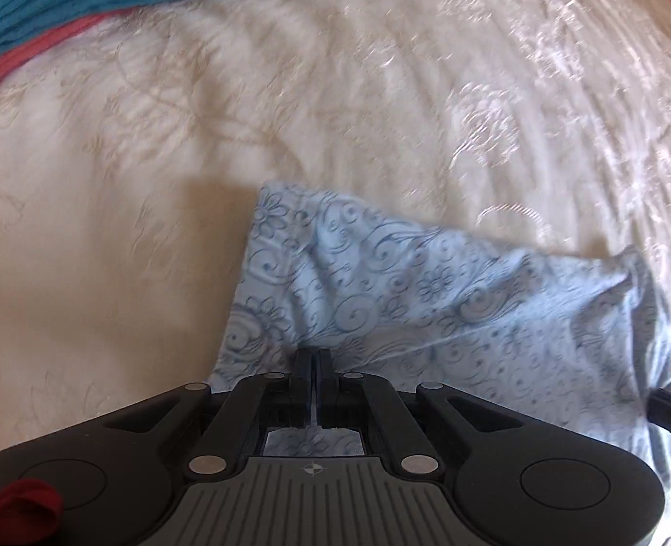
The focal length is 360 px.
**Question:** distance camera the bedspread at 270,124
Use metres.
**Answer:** 0.168 m

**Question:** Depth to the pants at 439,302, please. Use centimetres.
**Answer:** 15.0 cm

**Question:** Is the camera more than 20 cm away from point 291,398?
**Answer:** no

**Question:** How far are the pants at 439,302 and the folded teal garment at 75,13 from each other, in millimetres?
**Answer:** 295 mm

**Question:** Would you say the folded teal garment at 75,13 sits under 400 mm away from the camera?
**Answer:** yes

